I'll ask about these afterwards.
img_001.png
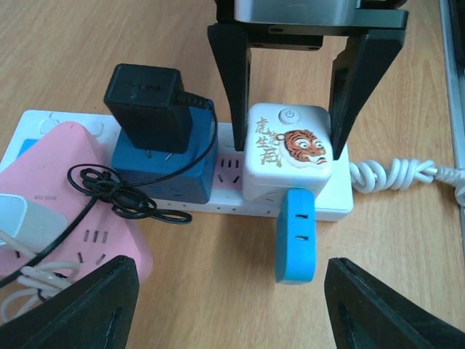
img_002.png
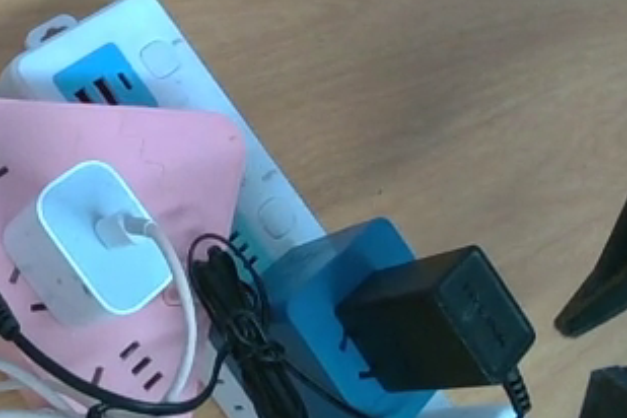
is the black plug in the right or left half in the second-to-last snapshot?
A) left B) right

A

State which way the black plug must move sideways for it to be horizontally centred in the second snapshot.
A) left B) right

A

